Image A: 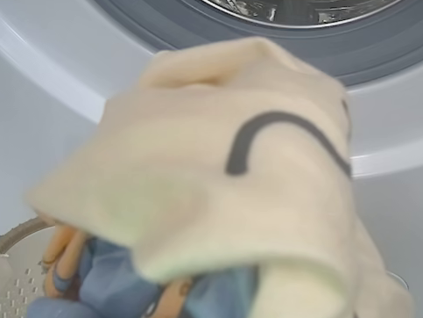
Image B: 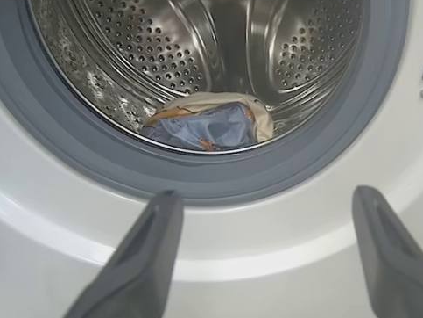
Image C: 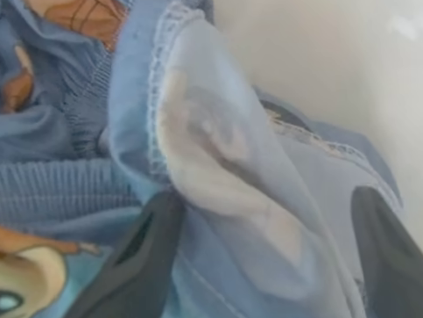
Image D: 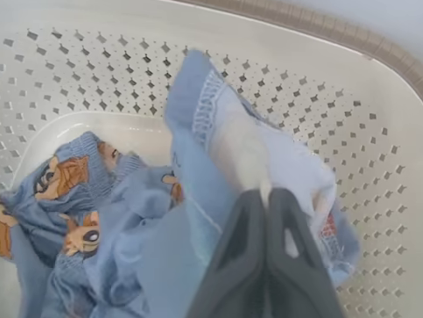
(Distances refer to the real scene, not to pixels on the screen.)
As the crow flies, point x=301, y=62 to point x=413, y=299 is 14.2 cm.
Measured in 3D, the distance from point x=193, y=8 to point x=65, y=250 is 16.1 cm.
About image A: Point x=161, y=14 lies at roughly 29.4 cm from the camera.
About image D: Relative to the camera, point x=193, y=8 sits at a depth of 22.2 cm.
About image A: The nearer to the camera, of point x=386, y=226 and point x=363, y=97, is point x=363, y=97.
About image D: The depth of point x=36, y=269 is 27.8 cm.
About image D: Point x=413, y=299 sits 21.9 cm from the camera.
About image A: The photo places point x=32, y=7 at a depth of 30.4 cm.
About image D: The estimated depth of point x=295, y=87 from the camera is 26.9 cm.
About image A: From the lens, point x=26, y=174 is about 41.2 cm away.
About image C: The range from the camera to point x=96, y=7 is 14.1 cm.
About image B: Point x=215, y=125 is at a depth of 49.0 cm.
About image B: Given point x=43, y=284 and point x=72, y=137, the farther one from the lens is point x=43, y=284.
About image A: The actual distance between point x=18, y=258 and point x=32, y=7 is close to 20.6 cm.
